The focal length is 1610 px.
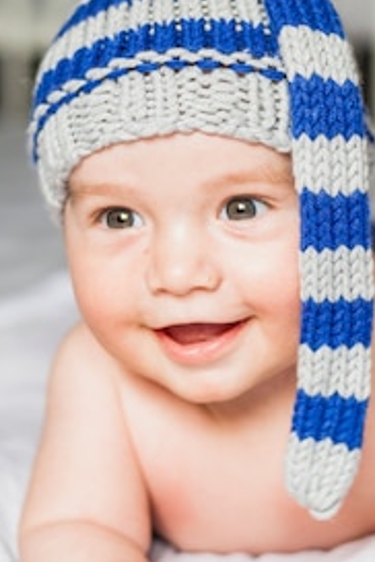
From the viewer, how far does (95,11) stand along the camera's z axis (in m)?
0.82

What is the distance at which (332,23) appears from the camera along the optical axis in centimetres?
77

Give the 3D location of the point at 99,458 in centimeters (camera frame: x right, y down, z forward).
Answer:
(-5, 10, 90)

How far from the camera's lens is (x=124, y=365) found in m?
0.88

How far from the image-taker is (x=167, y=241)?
2.51ft

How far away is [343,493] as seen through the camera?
76 centimetres

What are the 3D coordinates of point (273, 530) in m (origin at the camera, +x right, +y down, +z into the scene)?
(0.05, 0.14, 0.92)

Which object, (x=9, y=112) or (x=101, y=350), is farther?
(x=9, y=112)

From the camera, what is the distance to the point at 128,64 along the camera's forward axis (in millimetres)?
779

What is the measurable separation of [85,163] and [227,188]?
0.08 m

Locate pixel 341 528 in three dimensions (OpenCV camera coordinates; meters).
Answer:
(0.09, 0.14, 0.92)

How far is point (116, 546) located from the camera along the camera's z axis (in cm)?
86

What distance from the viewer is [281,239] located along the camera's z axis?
0.77 meters

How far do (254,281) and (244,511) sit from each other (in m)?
0.19

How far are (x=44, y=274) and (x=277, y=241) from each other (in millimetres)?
790

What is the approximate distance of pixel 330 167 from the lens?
2.43ft

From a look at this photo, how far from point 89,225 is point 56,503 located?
171mm

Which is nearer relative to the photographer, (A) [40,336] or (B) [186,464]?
(B) [186,464]

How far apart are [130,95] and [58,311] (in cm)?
57

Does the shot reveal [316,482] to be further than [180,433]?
No

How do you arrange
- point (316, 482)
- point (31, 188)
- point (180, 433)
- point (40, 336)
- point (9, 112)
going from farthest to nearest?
point (9, 112)
point (31, 188)
point (40, 336)
point (180, 433)
point (316, 482)

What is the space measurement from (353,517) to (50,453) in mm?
175

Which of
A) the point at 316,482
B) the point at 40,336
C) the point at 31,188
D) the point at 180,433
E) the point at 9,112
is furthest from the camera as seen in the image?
the point at 9,112
